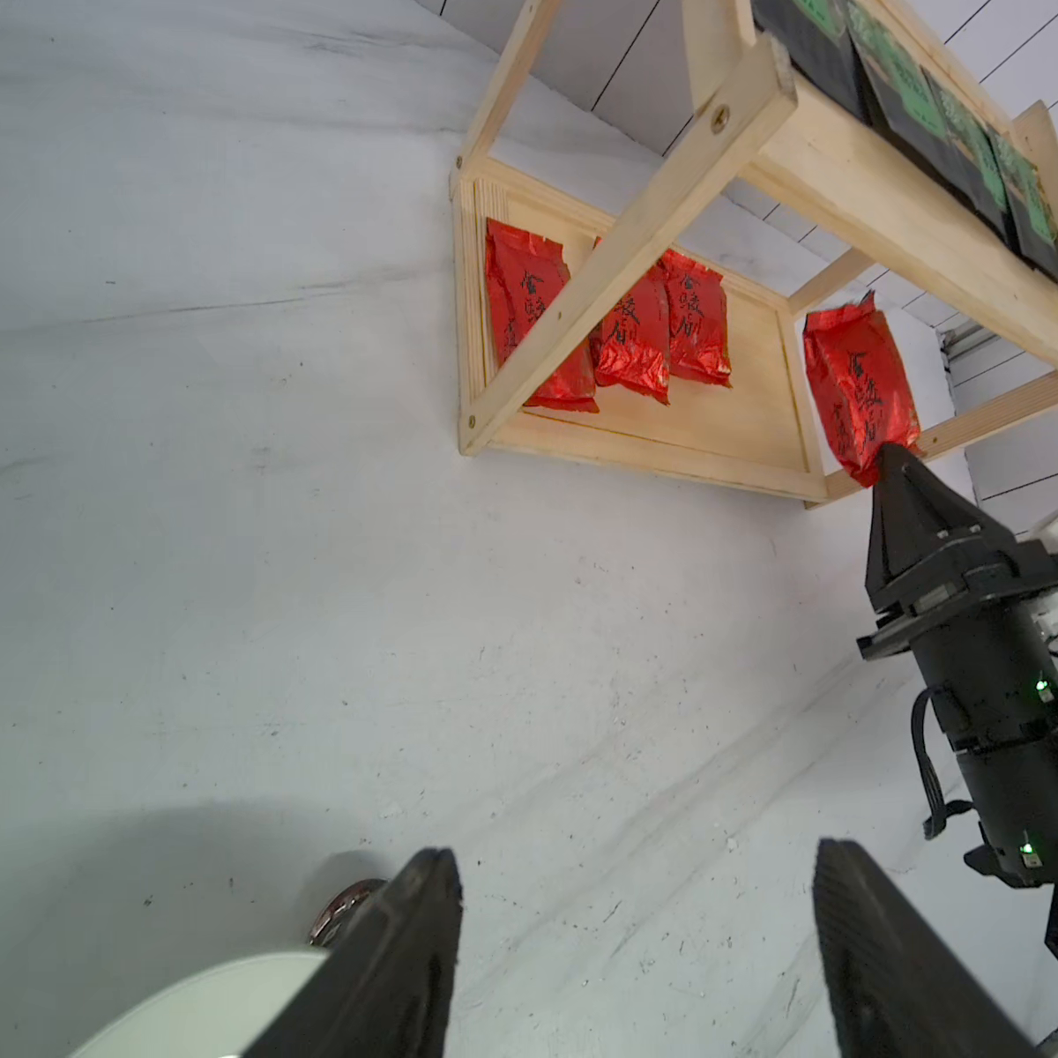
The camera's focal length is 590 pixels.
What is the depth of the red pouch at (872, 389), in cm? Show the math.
Physical size: about 5.3 cm
Edges: (816, 408), (908, 378)
Apparent size = sqrt((908 - 816)^2 + (408 - 378)^2) = 97 px
Depth = focal length * physical size / apparent size = 590 * 5.3 / 97 = 32.2 cm
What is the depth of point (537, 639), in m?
0.323
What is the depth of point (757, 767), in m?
0.395
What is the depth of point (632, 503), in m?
0.392
